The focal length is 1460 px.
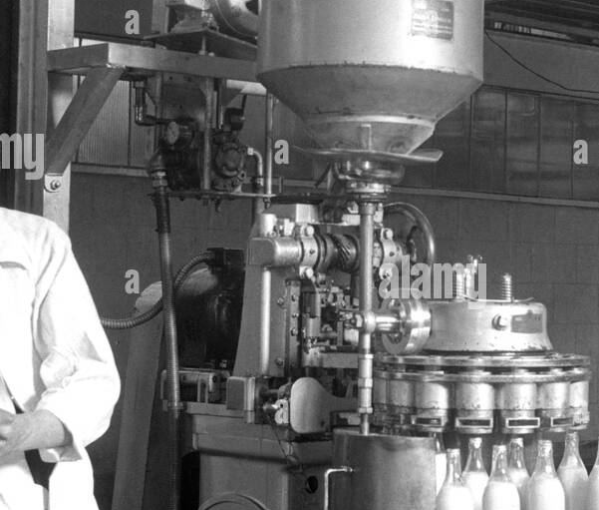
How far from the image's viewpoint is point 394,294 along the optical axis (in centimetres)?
368

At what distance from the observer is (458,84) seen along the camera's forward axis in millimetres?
3157

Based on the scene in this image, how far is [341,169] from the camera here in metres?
3.36

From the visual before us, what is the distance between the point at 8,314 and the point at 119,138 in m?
6.75

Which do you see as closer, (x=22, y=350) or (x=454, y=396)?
(x=22, y=350)

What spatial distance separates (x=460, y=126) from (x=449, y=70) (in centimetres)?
803

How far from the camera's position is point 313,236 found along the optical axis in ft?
12.6

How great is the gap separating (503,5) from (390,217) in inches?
253

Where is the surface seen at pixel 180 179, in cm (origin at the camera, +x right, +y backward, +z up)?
(-32, -401, 20)

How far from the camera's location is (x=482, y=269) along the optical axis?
13.1 ft

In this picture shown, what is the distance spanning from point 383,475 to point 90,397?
1.92 feet

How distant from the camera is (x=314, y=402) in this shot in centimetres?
384

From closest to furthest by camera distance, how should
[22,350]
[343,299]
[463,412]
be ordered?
[22,350] → [463,412] → [343,299]

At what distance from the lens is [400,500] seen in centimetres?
278

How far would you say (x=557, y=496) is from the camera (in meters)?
2.88

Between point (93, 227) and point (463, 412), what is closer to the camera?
point (463, 412)

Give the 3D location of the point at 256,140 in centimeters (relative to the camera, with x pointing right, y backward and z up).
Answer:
(-28, -976, 76)

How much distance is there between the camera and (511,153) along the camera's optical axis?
1138 centimetres

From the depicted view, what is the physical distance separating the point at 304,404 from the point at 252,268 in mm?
409

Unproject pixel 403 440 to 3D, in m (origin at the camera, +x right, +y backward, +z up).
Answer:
(0.20, -2.77, -0.36)

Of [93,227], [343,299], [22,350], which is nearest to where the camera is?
[22,350]

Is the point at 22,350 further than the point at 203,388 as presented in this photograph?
No

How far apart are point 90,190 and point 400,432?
6164 mm
